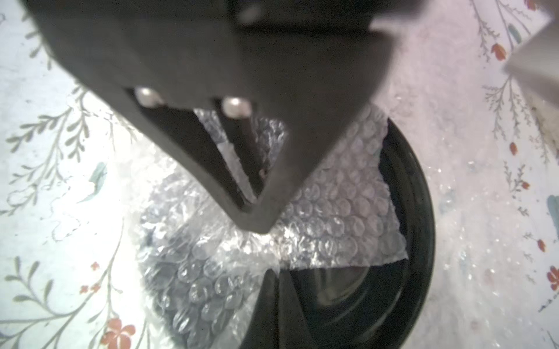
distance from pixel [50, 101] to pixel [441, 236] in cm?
25.3
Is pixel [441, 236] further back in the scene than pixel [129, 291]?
yes
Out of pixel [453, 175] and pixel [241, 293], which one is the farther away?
pixel [453, 175]
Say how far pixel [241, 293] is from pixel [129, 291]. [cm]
5.7
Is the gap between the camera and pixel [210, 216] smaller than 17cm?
yes
